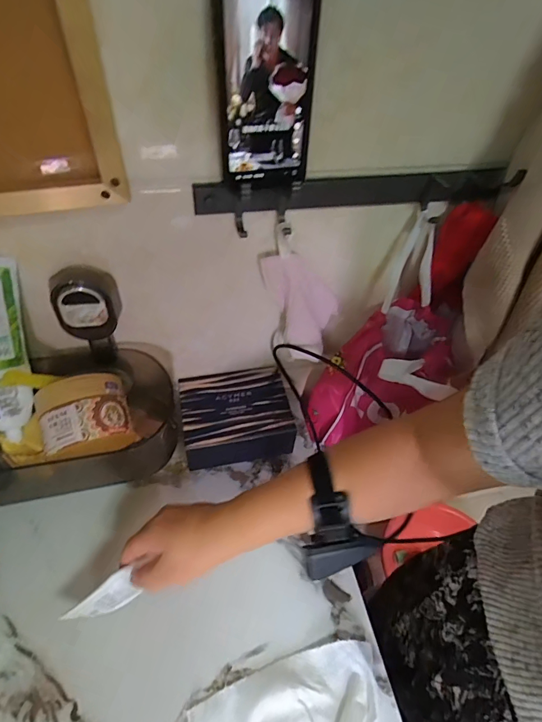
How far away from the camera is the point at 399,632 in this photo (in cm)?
48.2

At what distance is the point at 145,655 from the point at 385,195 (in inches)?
21.56

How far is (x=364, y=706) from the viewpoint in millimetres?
396

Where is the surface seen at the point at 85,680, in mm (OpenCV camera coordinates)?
(-186, 321, 401)

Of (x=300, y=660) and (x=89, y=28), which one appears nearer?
(x=89, y=28)

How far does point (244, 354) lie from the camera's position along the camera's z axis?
576 mm

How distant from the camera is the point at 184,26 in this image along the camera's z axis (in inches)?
11.10

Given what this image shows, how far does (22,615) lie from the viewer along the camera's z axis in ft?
1.43

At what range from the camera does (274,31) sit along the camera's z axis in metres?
0.29

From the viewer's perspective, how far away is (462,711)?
13.95 inches

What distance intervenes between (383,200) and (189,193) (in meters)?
0.21

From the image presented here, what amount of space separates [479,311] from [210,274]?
0.31 meters

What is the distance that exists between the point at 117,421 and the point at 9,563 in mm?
218

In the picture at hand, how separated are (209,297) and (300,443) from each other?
259 mm

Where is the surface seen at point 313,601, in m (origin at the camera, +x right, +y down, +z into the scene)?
(0.049, 0.276, 0.456)

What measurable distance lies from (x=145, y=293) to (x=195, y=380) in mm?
165

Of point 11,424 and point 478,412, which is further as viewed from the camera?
point 11,424

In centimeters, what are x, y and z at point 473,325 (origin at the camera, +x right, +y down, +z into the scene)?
(23.9, -4.1, 47.1)

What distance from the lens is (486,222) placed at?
44.2cm

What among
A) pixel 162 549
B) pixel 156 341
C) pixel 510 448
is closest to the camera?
pixel 510 448

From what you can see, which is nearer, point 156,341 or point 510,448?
point 510,448

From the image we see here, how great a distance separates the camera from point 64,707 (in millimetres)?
388

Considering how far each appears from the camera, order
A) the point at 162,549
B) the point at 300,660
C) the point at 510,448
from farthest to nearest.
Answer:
the point at 300,660, the point at 162,549, the point at 510,448
